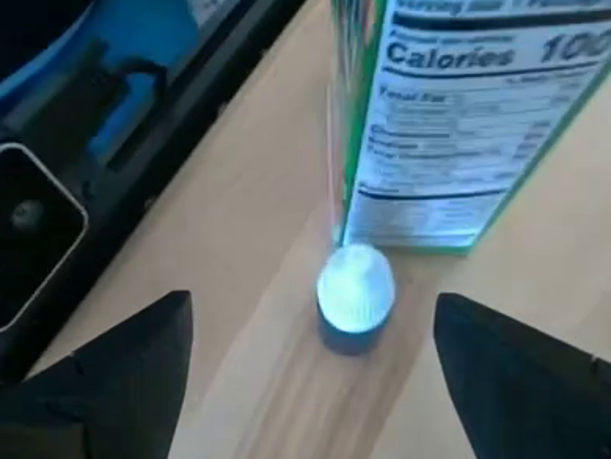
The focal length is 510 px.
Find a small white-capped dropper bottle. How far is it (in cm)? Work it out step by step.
Location: (355, 290)
Endpoints: (316, 299), (395, 299)
Apparent size = 395 - 316 = 79 px
Real size ≈ 1.9 cm
Distance = focal length * real size / apparent size = 510 * 1.9 / 79 = 12.3 cm
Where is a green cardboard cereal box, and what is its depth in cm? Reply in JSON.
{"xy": [486, 90], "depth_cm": 8.6}
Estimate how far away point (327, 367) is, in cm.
14.5
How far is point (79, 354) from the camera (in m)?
0.075
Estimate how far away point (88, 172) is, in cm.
16.7
